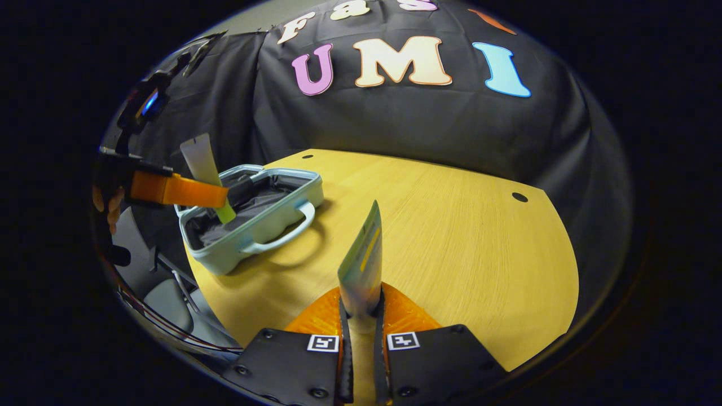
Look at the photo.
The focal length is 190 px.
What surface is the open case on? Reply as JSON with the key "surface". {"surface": "light wooden tabletop"}
Estimate the distance from the camera to the desk at (479, 254). Report lengths in m. 0.262 m
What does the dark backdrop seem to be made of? It seems to be made of fabric.
Am I right that the point at (299, 252) is closer to the camera than the point at (412, 186), or not? True or false? true
I need to know which is nearer the camera, the point at (254, 276) or the point at (383, 104). the point at (254, 276)
Where along the depth axis is the point at (376, 96), counting from the camera? Report lengths in m. 0.584 m
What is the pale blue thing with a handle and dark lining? A small open suitcase
